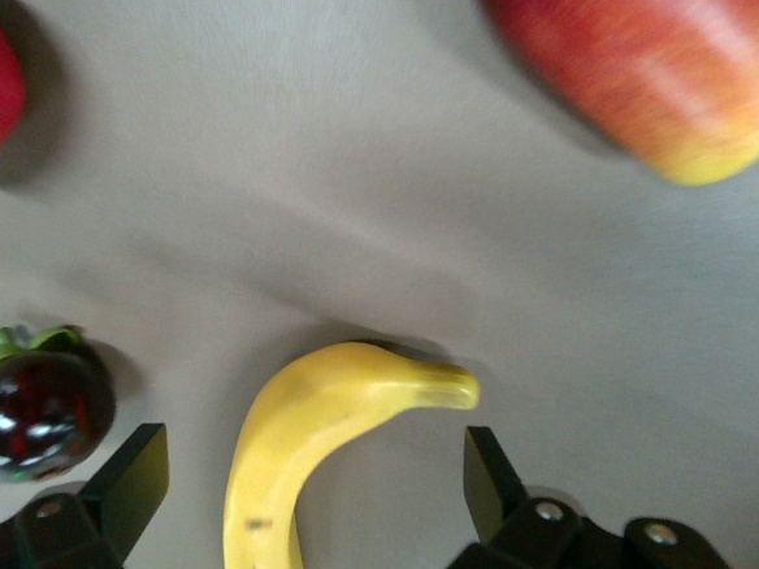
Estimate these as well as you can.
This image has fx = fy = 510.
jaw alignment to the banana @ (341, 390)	0.8cm right / 0.9cm up
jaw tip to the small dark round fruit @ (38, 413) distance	12.3cm
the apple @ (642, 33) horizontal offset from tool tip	8.6cm right
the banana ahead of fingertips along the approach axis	3.5cm
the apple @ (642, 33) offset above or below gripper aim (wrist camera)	12.4cm up
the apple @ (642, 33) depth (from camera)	12.8cm
